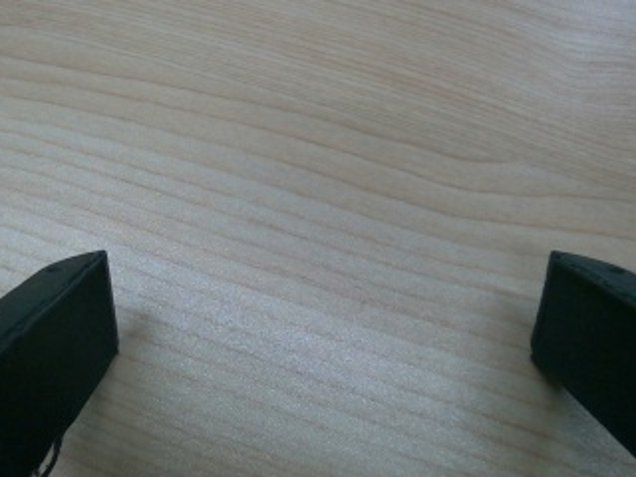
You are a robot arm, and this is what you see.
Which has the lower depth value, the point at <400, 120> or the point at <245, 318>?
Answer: The point at <245, 318>.
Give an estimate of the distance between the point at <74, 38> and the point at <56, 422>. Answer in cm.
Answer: 12.6 cm.
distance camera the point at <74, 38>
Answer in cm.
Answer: 13.6 cm.
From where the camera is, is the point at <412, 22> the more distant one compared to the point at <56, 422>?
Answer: Yes.
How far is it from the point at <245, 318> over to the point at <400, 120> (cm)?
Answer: 7.3 cm.
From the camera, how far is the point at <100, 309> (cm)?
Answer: 7.5 cm.
